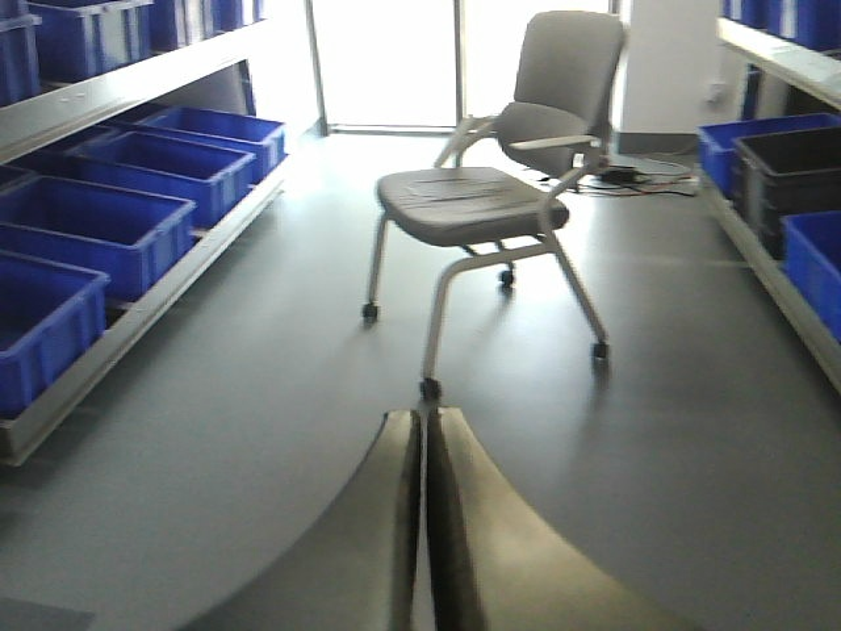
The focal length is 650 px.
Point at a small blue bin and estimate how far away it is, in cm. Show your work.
Location: (250, 134)
Edges: (171, 107), (281, 159)
Apparent size = √((281 - 171)² + (159 - 107)²) = 122 px
Real size ≈ 46.6 cm
Depth = focal length · real size / apparent size = 650 · 46.6 / 122 = 248.3 cm
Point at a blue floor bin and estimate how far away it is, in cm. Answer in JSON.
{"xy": [45, 299], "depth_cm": 152.0}
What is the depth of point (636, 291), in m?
2.104
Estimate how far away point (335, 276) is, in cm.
227.3
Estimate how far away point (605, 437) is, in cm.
150.1
